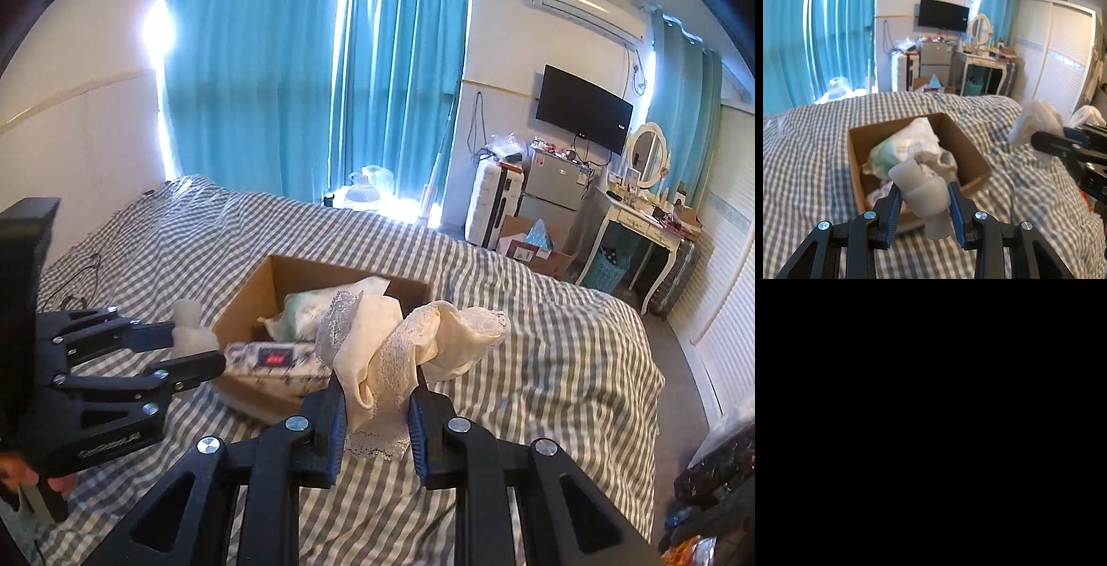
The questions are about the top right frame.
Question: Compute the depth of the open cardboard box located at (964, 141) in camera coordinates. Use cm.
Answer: Estimated at 31.6 centimeters.

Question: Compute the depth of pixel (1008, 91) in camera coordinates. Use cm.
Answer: Estimated at 235.2 centimeters.

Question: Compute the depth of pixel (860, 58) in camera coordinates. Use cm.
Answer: Estimated at 177.6 centimeters.

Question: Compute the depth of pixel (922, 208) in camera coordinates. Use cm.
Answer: Estimated at 9.6 centimeters.

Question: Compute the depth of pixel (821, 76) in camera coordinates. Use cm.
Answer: Estimated at 163.8 centimeters.

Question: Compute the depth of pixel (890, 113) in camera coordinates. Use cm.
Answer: Estimated at 46.7 centimeters.

